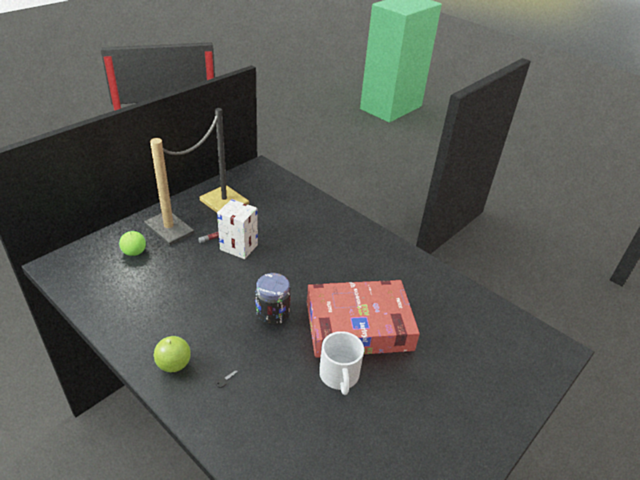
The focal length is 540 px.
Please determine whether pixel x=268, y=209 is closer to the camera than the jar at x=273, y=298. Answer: no
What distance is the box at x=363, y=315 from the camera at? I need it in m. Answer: 1.21 m
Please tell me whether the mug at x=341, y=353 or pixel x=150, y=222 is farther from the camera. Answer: pixel x=150, y=222
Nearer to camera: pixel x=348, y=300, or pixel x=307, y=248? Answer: pixel x=348, y=300
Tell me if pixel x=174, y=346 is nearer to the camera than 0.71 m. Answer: no
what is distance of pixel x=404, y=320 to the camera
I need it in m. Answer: 1.20 m
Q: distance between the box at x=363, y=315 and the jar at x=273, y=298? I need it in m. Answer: 0.20 m
